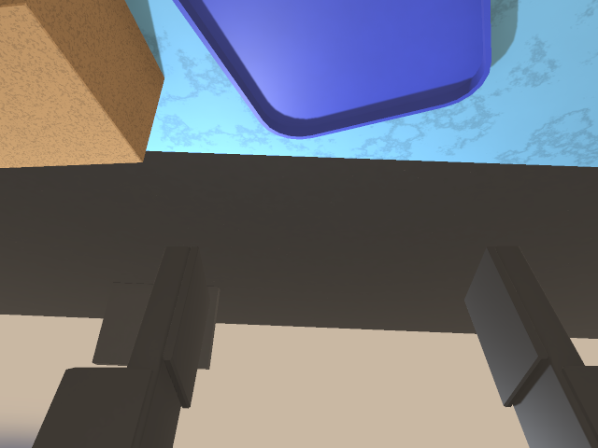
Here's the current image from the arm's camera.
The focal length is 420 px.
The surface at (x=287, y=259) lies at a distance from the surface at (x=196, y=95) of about 8.3 feet.
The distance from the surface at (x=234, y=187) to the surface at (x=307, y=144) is 5.6 feet.
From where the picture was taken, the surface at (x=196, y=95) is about 1.3 feet away.
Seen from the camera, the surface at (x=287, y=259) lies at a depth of 9.6 feet.
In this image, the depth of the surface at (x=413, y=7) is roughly 1.0 feet.
